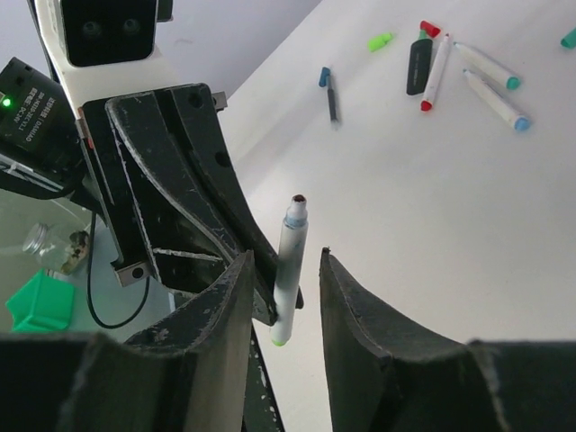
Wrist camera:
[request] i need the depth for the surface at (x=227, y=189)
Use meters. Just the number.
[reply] 0.184
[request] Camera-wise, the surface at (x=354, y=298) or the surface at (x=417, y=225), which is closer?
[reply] surface at (x=354, y=298)
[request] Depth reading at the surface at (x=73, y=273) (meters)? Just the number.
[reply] 0.893
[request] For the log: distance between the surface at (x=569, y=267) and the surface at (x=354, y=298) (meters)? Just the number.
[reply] 0.271
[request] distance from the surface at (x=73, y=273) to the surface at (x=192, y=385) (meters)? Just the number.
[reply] 0.976
